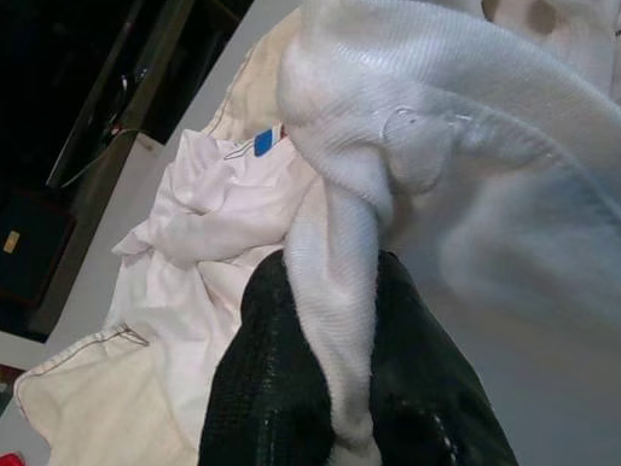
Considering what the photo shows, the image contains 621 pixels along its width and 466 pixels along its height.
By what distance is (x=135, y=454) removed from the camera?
0.28 metres

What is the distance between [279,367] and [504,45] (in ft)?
0.16

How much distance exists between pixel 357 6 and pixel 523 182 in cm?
3.5

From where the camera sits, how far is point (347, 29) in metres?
0.07

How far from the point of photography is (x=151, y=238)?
19.08 inches

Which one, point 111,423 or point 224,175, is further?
point 224,175

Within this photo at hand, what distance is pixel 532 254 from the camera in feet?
0.27

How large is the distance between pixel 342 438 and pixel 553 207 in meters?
0.05

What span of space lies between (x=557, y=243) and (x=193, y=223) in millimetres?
337

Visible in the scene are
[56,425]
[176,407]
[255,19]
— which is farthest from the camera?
[255,19]

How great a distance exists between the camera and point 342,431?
0.199ft

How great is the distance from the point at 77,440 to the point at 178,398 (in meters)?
0.11

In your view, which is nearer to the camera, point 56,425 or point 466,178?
point 466,178

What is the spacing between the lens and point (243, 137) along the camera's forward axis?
0.41 metres

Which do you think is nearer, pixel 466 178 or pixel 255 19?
pixel 466 178

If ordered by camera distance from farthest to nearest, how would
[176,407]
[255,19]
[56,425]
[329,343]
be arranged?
[255,19] > [56,425] > [176,407] > [329,343]

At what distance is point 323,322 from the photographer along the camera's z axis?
0.208ft

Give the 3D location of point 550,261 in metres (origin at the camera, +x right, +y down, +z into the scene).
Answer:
(0.038, 0.005, 0.081)

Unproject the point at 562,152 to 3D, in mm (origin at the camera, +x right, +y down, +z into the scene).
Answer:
(35, -11, 70)

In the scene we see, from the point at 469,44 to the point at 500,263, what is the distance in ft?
0.13

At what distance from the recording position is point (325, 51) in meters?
0.07

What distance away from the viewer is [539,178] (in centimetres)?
7.3

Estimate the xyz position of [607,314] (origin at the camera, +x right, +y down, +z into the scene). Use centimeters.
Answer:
(4.9, 1.3, 8.3)
